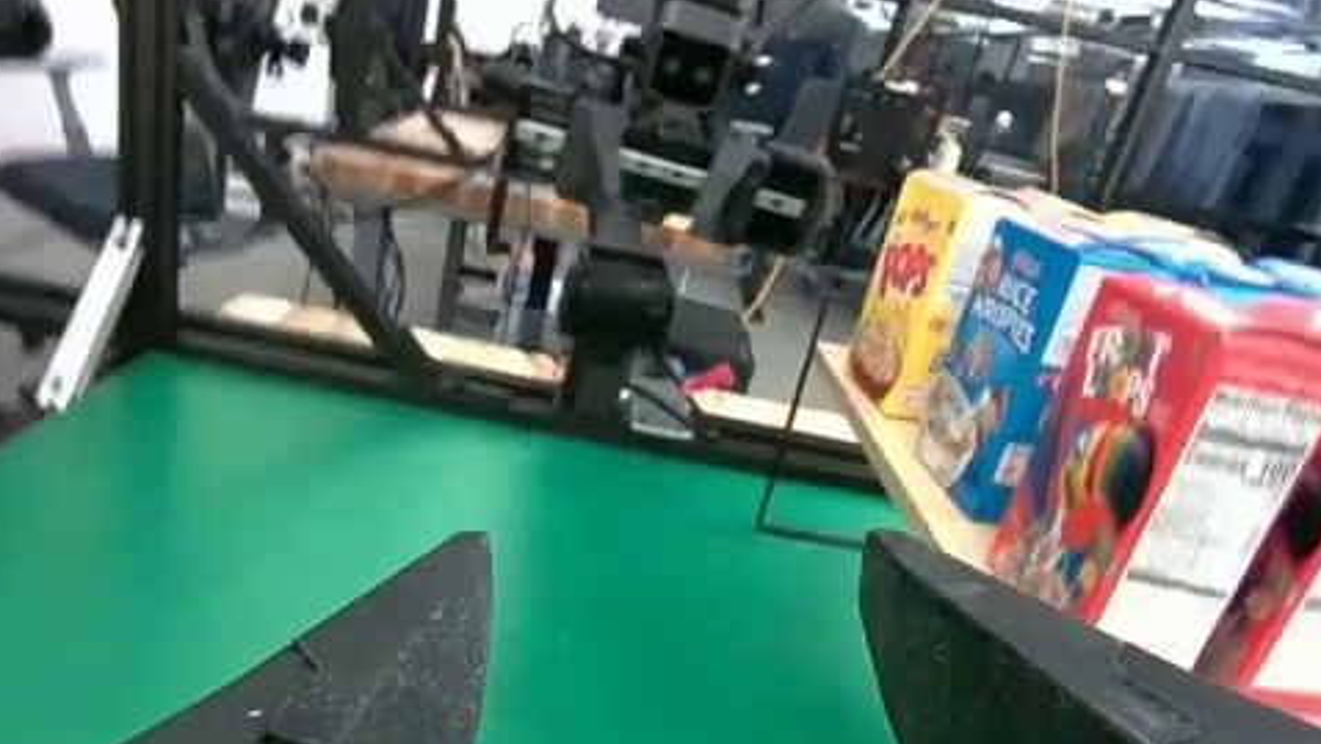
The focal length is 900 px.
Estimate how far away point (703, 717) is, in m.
0.460
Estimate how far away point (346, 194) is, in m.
1.780
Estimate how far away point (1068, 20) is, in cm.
434.1
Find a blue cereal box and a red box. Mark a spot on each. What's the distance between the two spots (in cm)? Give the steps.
Blue cereal box: pixel (1046, 264), depth ≈ 37.4 cm
Red box: pixel (1200, 394), depth ≈ 25.4 cm
Offset in the image plane ≈ 6.0 cm
Depth offset = 37.4 - 25.4 = 12.0 cm
Total distance = √(offset in the image plane² + depth offset²) = √(6.0² + 12.0²) = 13.4 cm
